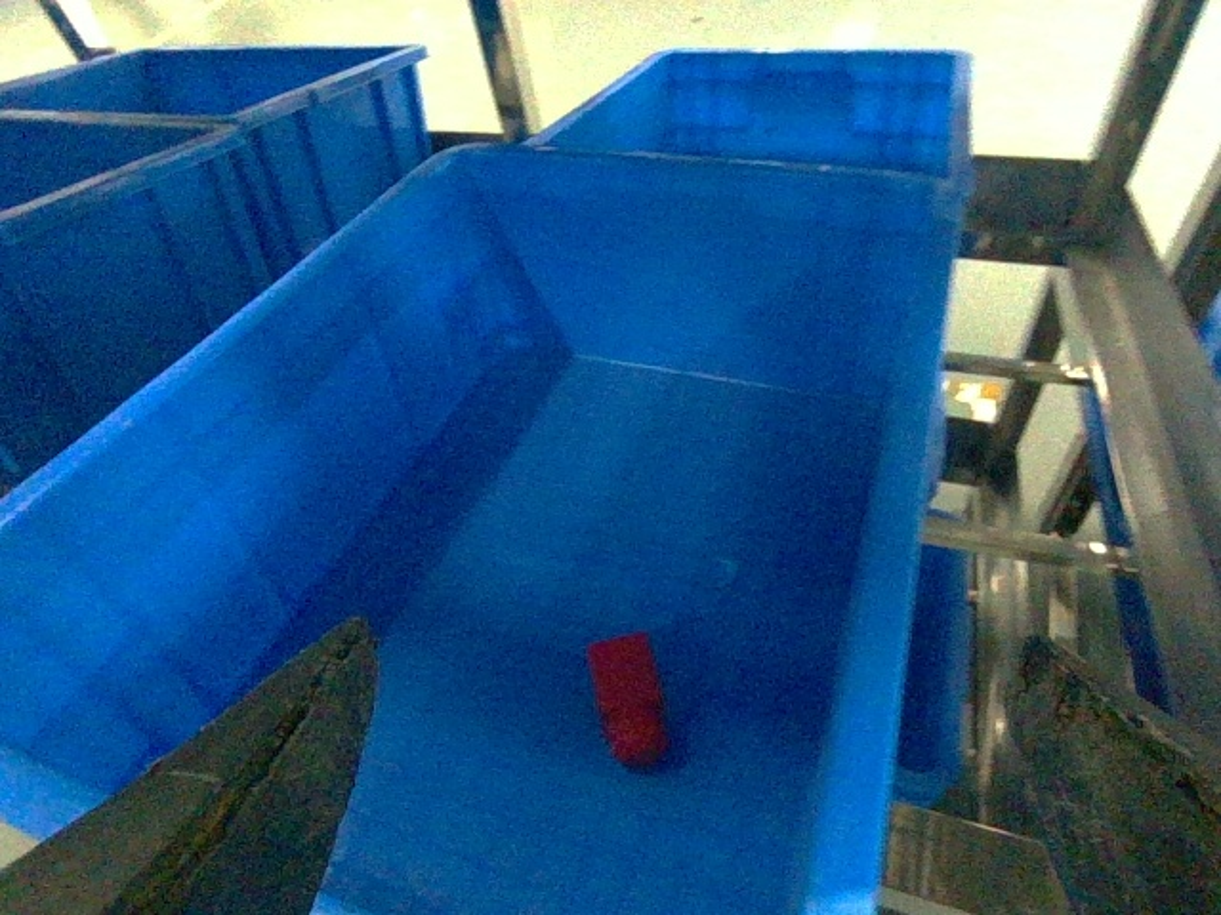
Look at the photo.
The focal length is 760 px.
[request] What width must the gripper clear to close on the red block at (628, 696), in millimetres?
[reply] 31mm
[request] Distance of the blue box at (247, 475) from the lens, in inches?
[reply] 15.1in
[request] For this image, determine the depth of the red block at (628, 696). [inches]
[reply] 14.1in
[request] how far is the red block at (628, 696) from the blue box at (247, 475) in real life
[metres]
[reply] 0.221m
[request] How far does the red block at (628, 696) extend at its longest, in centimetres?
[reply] 6.2cm
